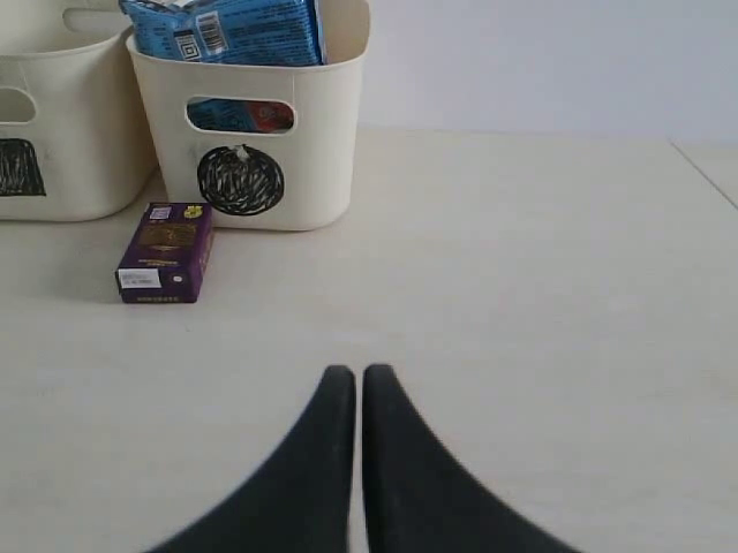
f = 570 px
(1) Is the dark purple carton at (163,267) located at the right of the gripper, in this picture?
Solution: no
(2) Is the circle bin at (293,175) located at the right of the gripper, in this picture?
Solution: no
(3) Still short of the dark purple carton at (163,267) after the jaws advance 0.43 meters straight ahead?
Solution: no
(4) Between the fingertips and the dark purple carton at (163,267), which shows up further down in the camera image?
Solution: the fingertips
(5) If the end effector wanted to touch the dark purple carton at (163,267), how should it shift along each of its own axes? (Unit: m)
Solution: 0.134 meters to the left; 0.072 meters down; 0.256 meters forward
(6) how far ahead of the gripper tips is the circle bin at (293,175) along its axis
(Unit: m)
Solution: about 0.330 meters
